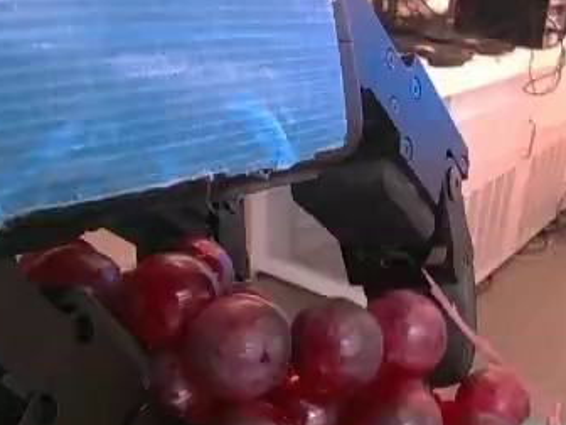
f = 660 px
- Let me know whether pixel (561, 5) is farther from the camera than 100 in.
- nope
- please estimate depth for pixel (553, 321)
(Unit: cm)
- About 202.9 cm.
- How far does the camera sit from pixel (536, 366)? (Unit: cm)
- About 178.5 cm from the camera.
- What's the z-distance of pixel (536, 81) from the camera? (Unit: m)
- About 2.106 m from the camera.
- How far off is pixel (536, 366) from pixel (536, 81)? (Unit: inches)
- 36.2 in
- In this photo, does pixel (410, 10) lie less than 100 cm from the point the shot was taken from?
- nope
